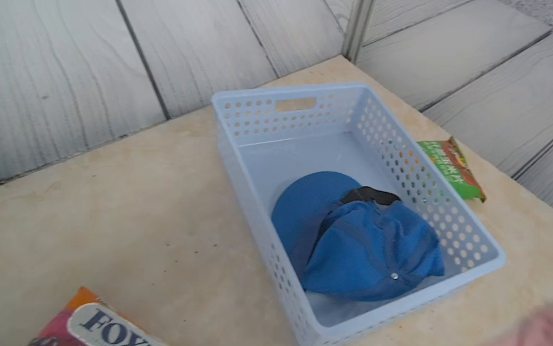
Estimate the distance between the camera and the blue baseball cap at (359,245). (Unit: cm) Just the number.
40.4
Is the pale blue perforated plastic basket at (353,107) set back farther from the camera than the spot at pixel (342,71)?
No.
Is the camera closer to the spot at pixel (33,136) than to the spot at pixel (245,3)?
Yes.
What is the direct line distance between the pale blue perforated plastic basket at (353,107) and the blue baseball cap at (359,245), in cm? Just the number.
24.9
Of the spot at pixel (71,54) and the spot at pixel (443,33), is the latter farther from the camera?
Yes.
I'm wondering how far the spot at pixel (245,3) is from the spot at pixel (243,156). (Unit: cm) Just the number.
21.5
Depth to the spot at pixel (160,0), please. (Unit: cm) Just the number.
50.1
